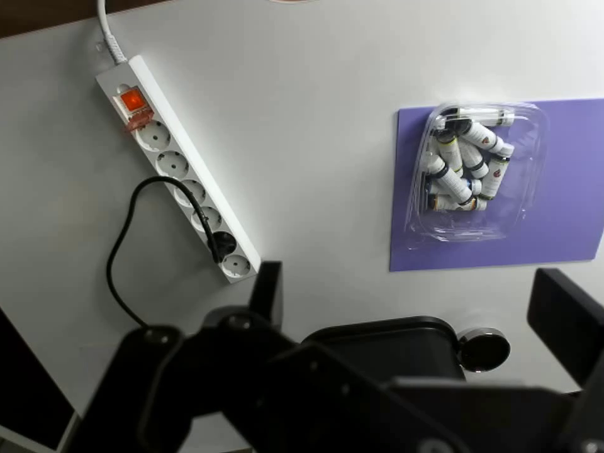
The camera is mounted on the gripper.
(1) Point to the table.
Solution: (x=320, y=145)
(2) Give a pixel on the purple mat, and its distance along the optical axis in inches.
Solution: (x=584, y=183), 26 inches
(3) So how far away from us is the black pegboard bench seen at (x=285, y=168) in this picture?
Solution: There isn't a black pegboard bench in this view.
